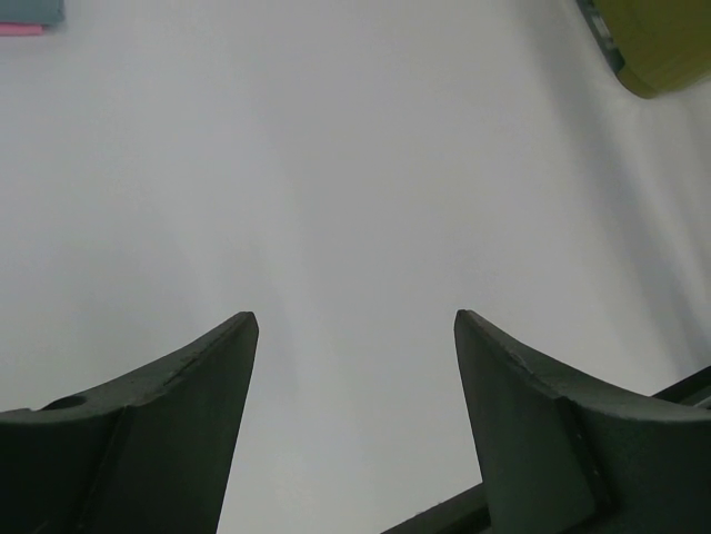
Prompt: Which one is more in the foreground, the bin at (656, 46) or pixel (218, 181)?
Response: Pixel (218, 181).

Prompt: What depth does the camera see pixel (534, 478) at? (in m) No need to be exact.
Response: 0.09 meters.

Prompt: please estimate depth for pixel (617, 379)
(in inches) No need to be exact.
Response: 19 inches.

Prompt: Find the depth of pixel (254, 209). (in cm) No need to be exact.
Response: 39 centimeters.

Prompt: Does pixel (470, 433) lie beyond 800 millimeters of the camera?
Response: No.

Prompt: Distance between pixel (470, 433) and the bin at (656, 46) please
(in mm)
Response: 526 millimeters.

